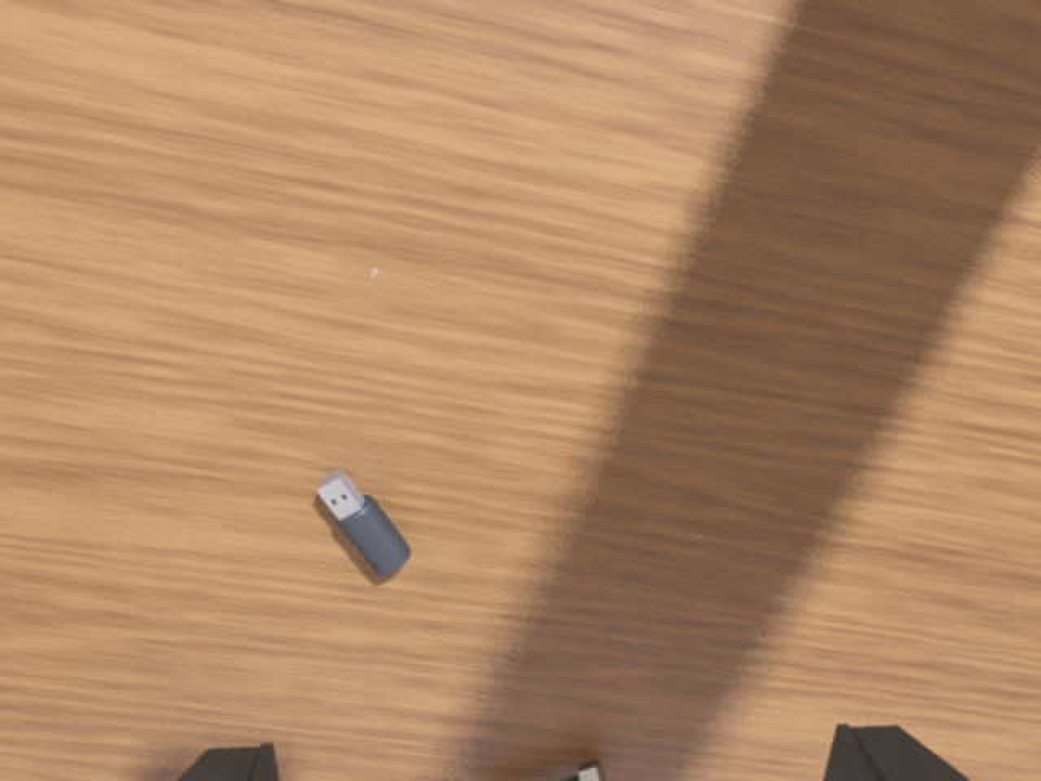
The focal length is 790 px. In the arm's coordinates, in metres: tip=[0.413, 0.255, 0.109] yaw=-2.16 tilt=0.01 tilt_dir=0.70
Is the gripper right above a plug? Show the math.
Plug: pixel (365, 524)
Spot straight below the gripper: (522, 387)
Gap right in the picture: about -0.045 m
Gap up in the picture: about -0.039 m
Picture right, in the arm's axes = (cos(yaw), sin(yaw)) = (cos(-2.16), sin(-2.16)) = (-0.556, -0.831)
Picture up, in the arm's axes = (-sin(yaw), cos(yaw)) = (0.831, -0.556)
Move = gap right * picture right + gap up * picture up = -0.045 * (-0.556, -0.831) + (-0.039) * (0.831, -0.556) = (-0.007, 0.059) m
New position = tip + move = (0.413, 0.255) + (-0.007, 0.059) = (0.406, 0.314) m
Length of the move = sqrt((-0.007)^2 + 0.059^2) = 0.059 m
Lined up (within 0.02 m)? 0.059 >= 0.02, so no
